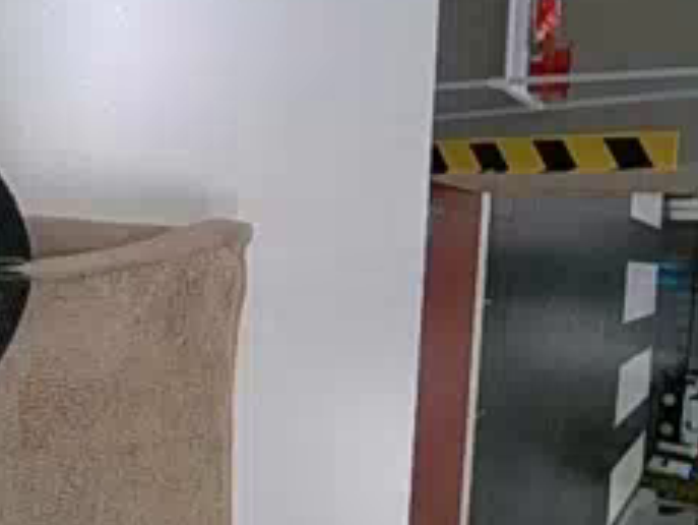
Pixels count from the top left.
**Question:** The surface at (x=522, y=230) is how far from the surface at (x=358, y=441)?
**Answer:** roughly 10 feet

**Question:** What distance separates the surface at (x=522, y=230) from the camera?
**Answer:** roughly 11 feet

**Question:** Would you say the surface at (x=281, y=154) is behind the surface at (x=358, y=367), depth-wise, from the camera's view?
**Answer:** no

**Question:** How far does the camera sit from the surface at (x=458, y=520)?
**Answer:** roughly 10 feet

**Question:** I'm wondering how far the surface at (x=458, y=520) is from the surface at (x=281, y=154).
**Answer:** roughly 10 feet

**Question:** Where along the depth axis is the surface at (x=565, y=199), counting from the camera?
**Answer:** roughly 14 feet

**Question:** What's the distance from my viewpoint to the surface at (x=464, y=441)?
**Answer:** roughly 10 feet

